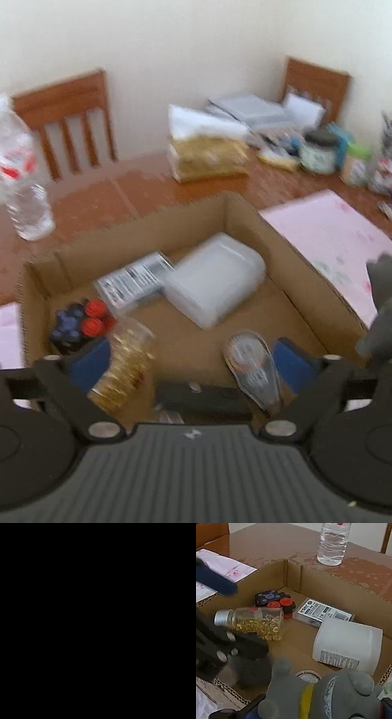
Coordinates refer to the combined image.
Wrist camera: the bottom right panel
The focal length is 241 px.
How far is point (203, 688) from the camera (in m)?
0.261
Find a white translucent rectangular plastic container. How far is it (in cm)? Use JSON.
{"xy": [348, 645], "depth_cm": 29.7}
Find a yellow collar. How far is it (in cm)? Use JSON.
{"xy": [305, 705], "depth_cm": 12.1}
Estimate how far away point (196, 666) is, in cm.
11.9
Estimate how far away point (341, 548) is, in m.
0.509
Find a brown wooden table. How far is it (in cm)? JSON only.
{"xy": [365, 572], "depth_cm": 53.8}
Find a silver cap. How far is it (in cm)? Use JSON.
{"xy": [222, 617], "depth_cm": 29.5}
